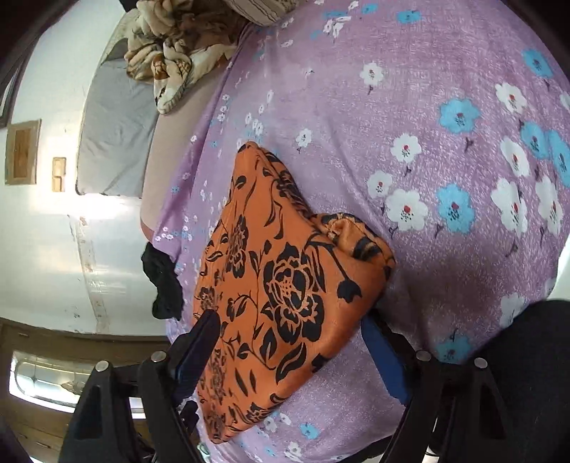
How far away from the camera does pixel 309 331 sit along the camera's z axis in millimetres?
128

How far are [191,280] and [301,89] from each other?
1.549ft

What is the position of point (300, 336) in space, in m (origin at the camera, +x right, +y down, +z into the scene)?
(0.008, 0.055, 0.134)

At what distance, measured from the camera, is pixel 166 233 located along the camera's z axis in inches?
26.57

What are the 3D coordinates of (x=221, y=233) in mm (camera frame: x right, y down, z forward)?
(-92, -23, 294)

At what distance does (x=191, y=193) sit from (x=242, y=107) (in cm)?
32.0

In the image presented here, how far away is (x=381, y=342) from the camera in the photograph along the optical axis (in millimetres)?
87

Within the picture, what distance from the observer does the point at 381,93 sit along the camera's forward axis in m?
0.123

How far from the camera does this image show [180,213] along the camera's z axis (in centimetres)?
64.8

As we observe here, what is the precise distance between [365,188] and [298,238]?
58mm

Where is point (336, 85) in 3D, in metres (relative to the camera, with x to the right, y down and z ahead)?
(0.045, -0.154, 0.159)

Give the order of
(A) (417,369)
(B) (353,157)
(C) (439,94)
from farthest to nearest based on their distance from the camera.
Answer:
(B) (353,157), (C) (439,94), (A) (417,369)

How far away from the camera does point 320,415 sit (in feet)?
0.496

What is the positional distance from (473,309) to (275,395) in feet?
0.513

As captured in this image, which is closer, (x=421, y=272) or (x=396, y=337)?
(x=396, y=337)

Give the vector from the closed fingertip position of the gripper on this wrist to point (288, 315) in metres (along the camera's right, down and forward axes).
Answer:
(-0.001, 0.008, 0.018)

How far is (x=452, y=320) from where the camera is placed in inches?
3.52

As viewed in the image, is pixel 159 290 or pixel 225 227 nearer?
pixel 225 227

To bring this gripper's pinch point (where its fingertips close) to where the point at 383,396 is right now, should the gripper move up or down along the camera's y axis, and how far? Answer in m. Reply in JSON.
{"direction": "down", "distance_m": 0.061}

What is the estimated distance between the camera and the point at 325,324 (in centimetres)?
11.6

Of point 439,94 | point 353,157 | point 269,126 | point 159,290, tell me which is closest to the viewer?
point 439,94

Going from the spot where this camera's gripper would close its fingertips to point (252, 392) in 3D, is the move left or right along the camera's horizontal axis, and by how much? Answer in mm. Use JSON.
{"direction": "left", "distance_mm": 36}

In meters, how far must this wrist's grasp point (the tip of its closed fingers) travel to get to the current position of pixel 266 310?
0.048

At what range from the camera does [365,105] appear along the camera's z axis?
5.43 inches

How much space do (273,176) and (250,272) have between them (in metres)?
0.090

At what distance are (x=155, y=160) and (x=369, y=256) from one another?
0.727m

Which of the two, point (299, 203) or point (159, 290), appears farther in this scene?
point (159, 290)
